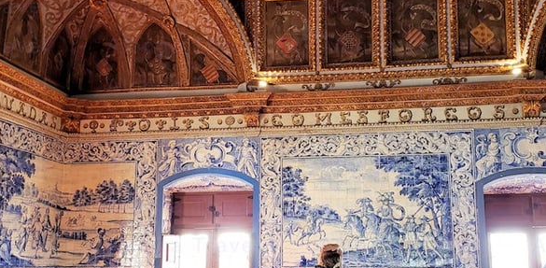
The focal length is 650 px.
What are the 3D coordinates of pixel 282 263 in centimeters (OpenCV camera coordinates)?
(17, 230, 1143)

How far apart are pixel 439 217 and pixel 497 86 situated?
2469 millimetres

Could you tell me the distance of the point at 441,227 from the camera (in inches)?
435

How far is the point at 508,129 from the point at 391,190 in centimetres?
228

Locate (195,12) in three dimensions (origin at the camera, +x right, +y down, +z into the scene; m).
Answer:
(-1.42, -2.23, 11.99)

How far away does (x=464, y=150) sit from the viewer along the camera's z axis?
1123 centimetres

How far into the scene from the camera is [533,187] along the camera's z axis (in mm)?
11664

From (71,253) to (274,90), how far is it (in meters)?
4.85

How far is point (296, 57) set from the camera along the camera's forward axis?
1204 centimetres

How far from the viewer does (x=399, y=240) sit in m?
11.1

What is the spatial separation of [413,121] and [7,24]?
7.13m

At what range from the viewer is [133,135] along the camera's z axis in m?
12.5

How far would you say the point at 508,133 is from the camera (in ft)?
36.6

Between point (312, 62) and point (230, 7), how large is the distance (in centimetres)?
179

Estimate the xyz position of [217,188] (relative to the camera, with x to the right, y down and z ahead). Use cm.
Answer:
(-107, 105, 1261)

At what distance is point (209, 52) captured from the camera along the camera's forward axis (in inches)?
489

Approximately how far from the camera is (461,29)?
11.5 m

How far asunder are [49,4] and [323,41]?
4981 millimetres
